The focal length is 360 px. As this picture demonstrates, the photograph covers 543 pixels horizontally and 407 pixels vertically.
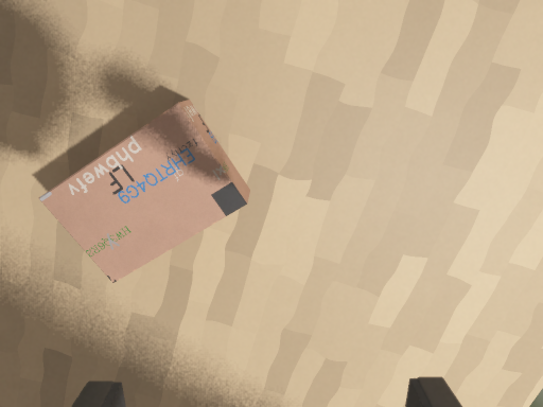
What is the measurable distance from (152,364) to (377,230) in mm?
187

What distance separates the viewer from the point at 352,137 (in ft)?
0.680

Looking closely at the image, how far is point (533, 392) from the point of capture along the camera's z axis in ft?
0.883

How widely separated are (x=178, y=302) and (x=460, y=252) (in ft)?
0.619

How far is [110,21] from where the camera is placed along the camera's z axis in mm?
188

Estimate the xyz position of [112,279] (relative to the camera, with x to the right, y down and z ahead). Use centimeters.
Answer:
(-9.2, 4.4, 20.9)

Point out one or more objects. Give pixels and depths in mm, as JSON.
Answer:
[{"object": "box", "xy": [149, 192], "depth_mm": 191}]

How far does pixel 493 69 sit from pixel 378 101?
6.3 cm

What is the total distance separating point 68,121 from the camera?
20.6 cm

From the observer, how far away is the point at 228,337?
0.837ft

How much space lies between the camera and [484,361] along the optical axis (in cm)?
26.0

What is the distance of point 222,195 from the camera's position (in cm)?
19.2

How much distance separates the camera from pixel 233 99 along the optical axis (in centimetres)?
20.1

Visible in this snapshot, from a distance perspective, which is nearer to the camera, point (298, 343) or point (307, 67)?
point (307, 67)

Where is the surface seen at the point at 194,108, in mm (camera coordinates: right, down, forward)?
(-43, -52, 199)

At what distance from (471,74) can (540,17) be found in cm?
4.1

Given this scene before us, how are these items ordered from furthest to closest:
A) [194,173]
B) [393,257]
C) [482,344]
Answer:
[482,344]
[393,257]
[194,173]

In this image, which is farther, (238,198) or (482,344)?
(482,344)
